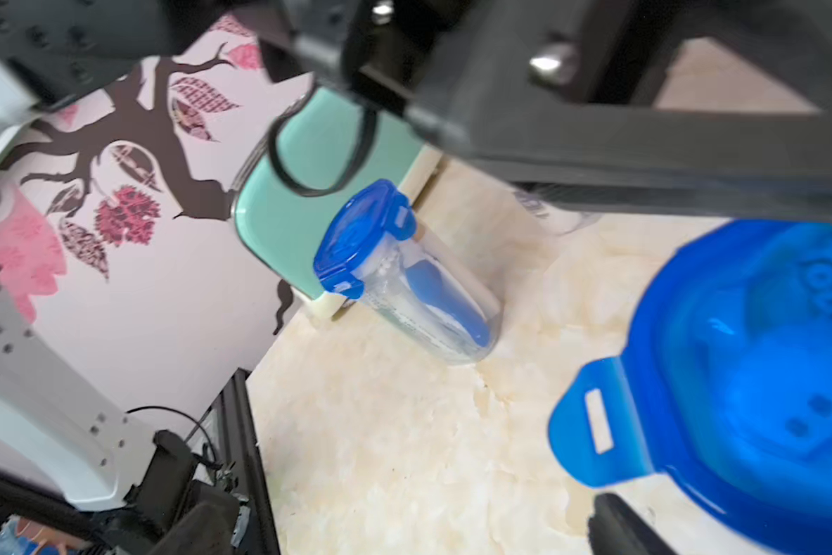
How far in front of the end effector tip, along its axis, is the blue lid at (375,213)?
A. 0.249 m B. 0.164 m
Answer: A
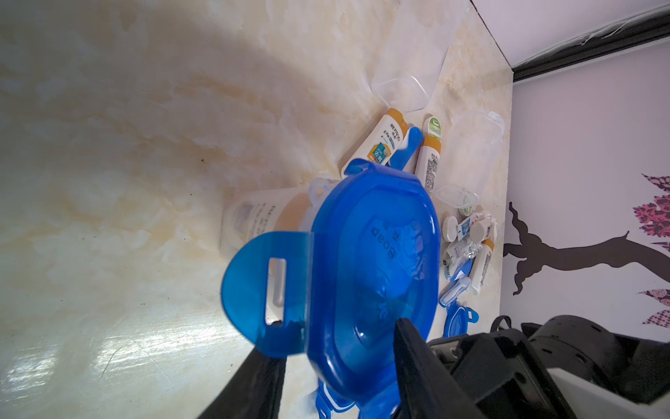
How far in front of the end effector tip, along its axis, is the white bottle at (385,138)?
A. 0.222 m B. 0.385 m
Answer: A
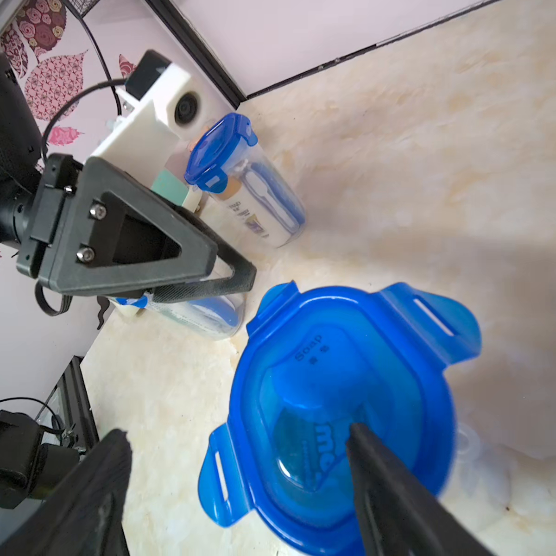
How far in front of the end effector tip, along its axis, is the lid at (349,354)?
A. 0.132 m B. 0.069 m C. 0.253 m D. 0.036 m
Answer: D
